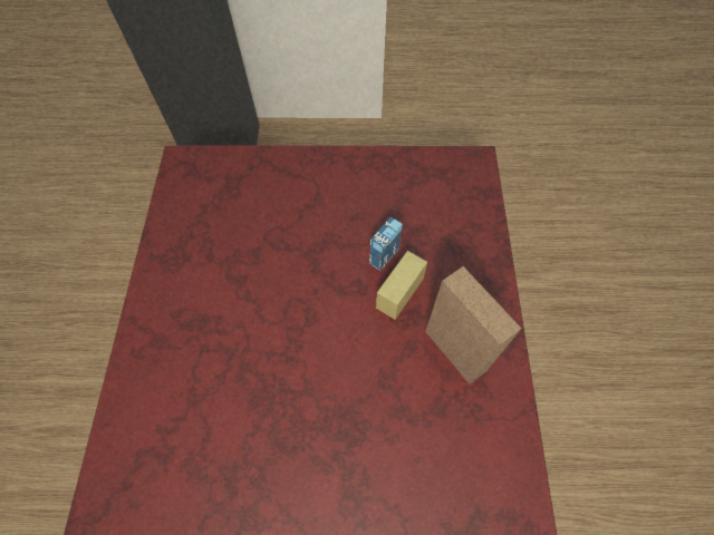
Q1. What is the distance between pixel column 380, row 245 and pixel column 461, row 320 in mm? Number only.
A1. 266

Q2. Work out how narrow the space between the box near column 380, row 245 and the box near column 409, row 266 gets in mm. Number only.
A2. 42

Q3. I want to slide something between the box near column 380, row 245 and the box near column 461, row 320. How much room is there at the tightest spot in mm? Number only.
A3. 181

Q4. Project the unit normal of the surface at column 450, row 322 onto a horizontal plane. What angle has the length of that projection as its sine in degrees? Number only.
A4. 90

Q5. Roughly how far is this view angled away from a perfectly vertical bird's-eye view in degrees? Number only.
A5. 28

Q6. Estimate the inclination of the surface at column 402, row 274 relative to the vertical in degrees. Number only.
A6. 90

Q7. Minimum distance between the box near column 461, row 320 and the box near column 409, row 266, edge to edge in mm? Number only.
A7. 71

